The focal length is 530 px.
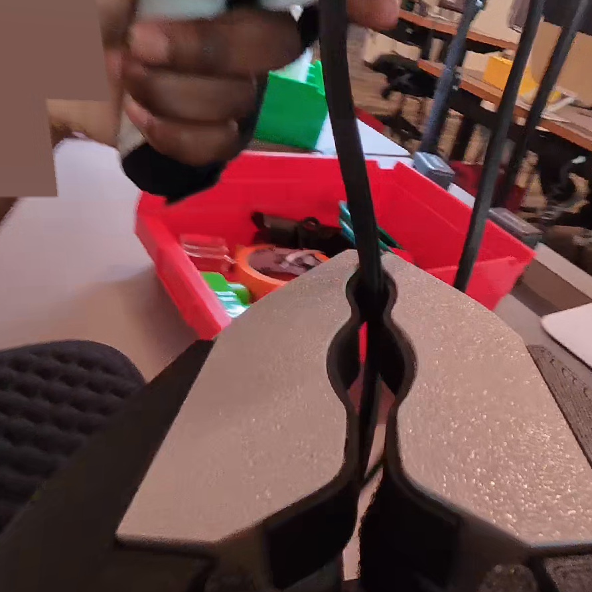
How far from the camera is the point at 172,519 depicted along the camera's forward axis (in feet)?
0.228

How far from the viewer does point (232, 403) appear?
0.086 meters

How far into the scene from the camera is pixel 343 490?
0.233 ft

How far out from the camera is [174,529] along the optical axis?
68 millimetres

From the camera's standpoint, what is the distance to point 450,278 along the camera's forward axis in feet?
1.335

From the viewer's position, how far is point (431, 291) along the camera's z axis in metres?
0.107

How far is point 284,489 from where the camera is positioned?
0.234 ft

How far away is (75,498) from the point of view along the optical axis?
0.242ft
